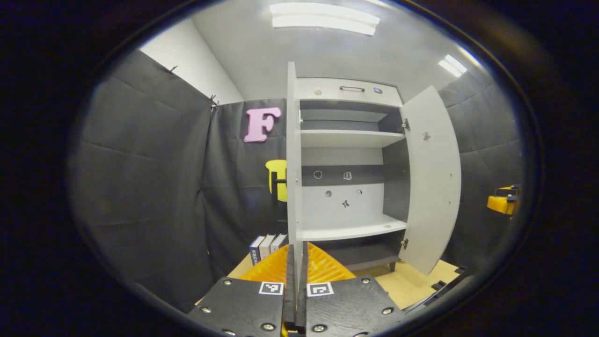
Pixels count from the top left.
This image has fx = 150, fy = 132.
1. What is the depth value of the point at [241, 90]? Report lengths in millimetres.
The camera is 2534 mm from the point at [241, 90].
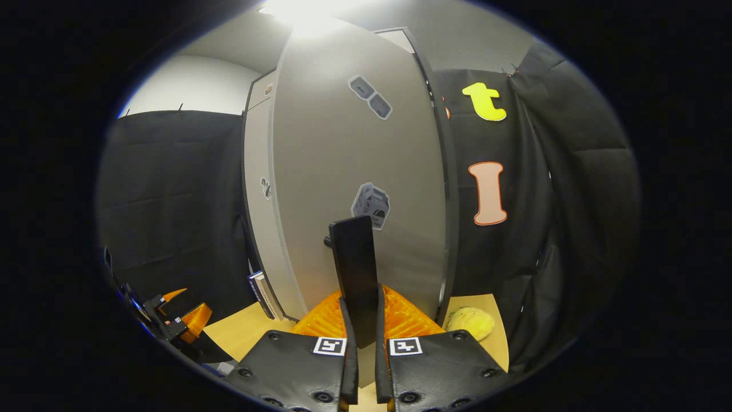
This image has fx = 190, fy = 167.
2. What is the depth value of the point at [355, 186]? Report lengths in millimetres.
The camera is 157 mm from the point at [355, 186].
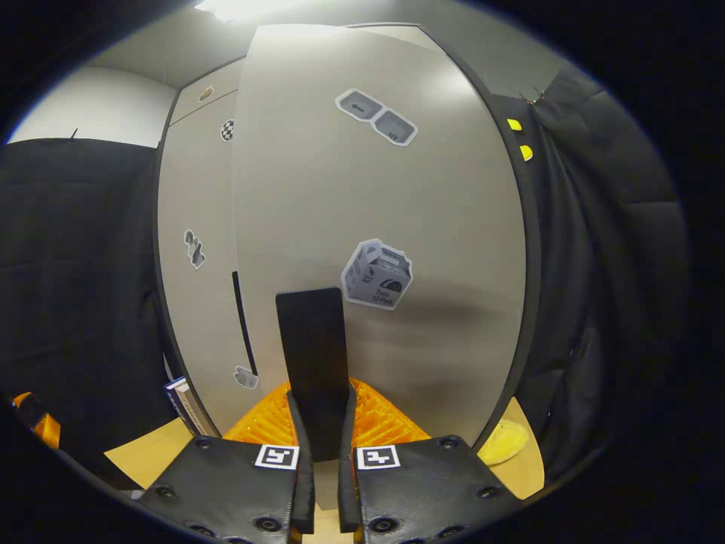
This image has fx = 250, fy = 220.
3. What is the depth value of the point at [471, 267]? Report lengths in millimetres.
The camera is 147 mm from the point at [471, 267].
